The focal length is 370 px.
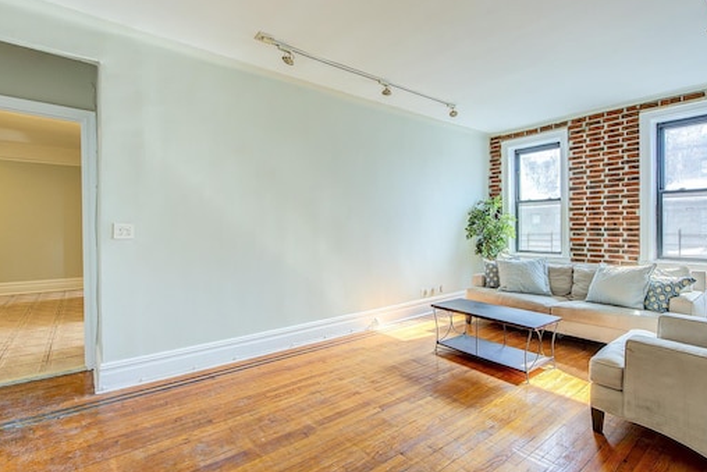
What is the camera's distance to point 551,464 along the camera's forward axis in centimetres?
182

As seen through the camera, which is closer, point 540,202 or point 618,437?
point 618,437

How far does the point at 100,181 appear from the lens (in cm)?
281

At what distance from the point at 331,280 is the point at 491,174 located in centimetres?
313

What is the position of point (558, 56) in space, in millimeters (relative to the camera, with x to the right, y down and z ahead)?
(1727, -1507, 2895)

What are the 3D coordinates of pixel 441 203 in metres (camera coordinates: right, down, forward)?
(1.23, -0.45, 4.96)

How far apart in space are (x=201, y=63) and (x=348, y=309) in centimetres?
272

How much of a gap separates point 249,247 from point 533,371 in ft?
8.68

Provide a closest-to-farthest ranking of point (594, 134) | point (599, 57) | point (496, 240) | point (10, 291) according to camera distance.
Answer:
point (599, 57)
point (594, 134)
point (496, 240)
point (10, 291)

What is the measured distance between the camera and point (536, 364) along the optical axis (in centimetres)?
289

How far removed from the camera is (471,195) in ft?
17.4

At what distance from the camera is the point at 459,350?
3239 mm

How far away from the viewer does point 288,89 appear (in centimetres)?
359

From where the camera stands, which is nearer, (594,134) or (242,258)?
(242,258)

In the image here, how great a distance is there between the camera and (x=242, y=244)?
338cm

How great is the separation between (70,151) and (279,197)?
17.9ft

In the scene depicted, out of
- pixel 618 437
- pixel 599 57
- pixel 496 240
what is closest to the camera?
pixel 618 437

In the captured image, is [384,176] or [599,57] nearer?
[599,57]

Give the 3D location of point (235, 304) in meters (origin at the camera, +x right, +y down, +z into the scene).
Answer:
(-1.01, 0.59, 3.37)

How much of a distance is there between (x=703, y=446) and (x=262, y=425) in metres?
2.33

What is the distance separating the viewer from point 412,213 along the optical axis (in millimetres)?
4655

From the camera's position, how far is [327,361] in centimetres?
334

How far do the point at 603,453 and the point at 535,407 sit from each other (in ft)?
1.73
